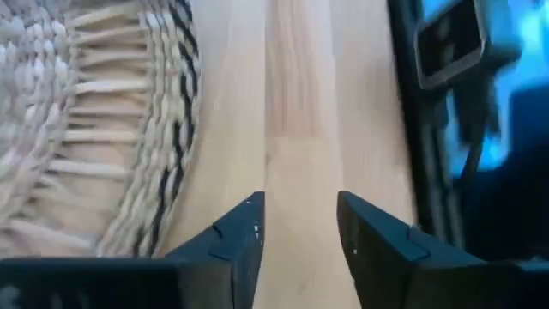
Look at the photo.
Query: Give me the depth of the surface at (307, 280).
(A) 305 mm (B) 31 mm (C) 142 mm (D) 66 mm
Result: C
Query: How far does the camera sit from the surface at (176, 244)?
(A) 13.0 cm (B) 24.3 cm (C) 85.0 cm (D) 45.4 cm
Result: A
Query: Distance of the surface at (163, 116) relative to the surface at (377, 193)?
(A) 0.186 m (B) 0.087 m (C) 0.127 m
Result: C
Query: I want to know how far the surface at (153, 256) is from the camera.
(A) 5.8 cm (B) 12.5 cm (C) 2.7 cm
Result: B
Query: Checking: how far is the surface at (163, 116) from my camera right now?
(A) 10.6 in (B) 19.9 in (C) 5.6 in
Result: C
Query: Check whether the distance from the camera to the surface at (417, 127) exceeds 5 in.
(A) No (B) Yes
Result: B
